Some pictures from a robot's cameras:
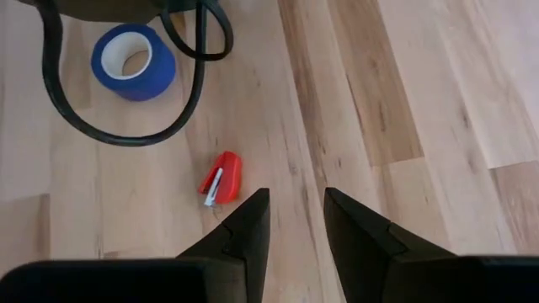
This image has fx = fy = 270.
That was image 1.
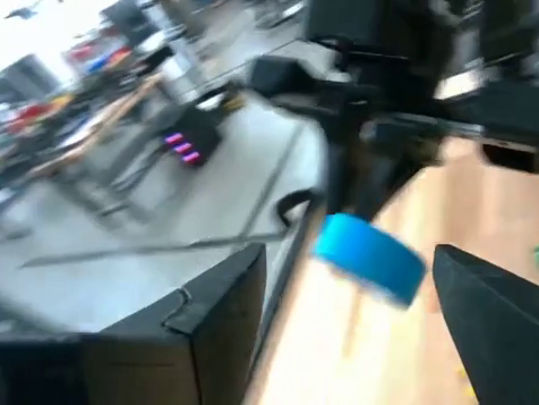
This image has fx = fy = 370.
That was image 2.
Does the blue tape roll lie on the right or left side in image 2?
right

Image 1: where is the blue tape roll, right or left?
left

